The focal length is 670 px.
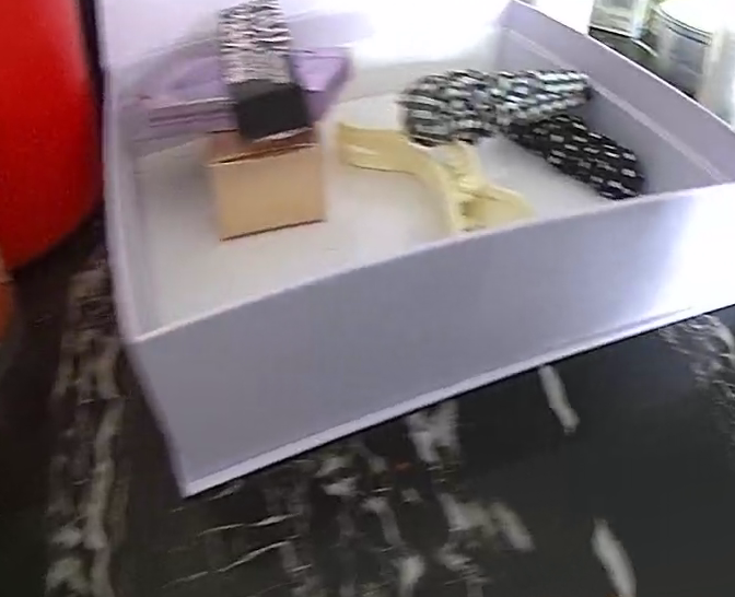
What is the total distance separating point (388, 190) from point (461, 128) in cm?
4.2

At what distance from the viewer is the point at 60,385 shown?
9.02 inches

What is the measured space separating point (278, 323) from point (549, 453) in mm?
88

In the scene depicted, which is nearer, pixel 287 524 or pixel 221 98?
pixel 287 524

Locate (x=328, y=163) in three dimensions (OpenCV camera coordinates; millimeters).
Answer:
(-20, -65, 318)

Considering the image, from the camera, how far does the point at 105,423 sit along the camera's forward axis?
0.21 meters

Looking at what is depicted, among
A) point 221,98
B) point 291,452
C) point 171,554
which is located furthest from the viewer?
point 221,98

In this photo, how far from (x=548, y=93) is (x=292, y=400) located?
0.631 feet

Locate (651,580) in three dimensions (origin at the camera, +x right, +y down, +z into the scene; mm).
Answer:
(74, 74, 154)

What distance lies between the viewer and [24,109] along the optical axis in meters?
0.25

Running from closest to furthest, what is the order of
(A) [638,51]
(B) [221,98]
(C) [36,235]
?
(B) [221,98] → (C) [36,235] → (A) [638,51]

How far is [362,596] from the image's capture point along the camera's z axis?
16.0 centimetres

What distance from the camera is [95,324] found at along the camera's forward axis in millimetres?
252

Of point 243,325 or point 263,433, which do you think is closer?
point 243,325

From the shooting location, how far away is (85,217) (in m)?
0.30

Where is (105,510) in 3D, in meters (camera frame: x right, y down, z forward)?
(-0.082, 0.058, 0.187)

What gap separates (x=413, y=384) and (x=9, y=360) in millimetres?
162

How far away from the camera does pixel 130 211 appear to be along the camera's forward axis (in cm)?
25.4

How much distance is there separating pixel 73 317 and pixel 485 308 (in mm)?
168

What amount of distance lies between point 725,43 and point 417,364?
212 millimetres

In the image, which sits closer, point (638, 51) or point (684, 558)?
point (684, 558)

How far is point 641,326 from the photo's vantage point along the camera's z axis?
0.22 metres

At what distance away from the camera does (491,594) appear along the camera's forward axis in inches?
6.16
